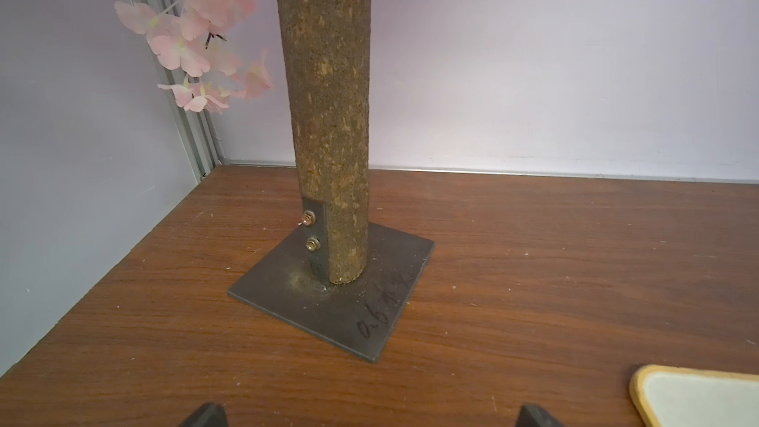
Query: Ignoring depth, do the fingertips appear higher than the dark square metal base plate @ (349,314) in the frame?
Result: nope
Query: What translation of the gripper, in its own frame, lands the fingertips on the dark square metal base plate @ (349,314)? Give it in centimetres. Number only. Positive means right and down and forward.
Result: -1.4, 7.0, 11.7
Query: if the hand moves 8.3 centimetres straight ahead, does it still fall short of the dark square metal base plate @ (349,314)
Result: yep
